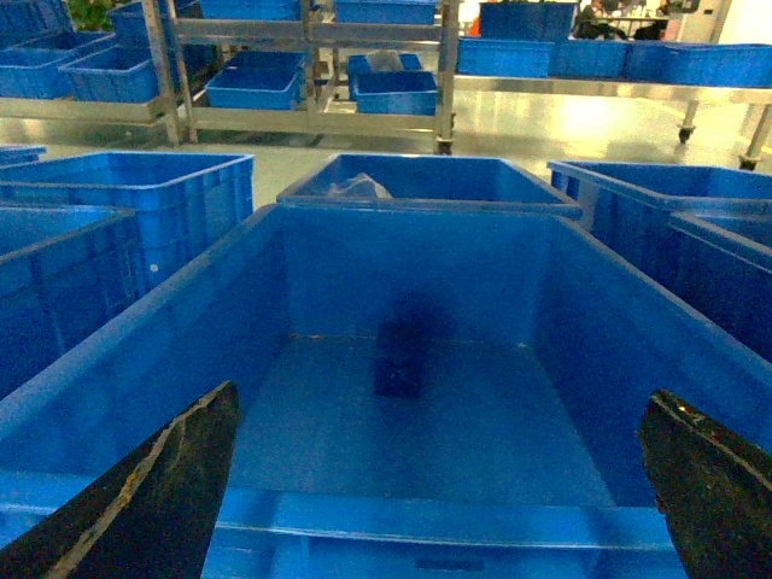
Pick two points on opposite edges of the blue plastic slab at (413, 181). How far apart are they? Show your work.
Real size ≈ 34.3 cm
Edges: (304, 176), (553, 189)
Size in the image = √((553 − 304)² + (189 − 176)²) = 249 px
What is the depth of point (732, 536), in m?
0.075
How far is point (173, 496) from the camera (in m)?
0.078
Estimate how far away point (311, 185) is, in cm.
66.3
